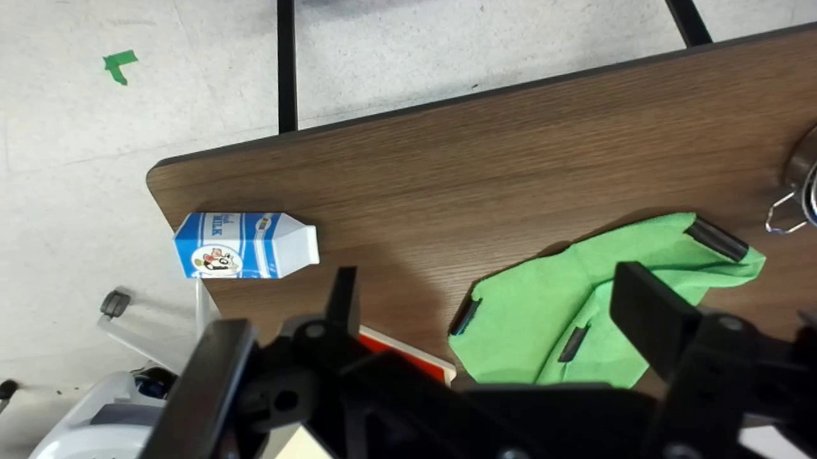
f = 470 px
Determine the physical width of the milk carton near (256,246).
Answer: About 5.3 centimetres
How long would the milk carton near (256,246) be if I held it up to a ruler?
Answer: About 11.0 centimetres
From the camera, how far is the black strip near (690,24)?
Answer: About 71.9 centimetres
What is the depth value of the green towel near (546,297)?
Answer: About 43.8 centimetres
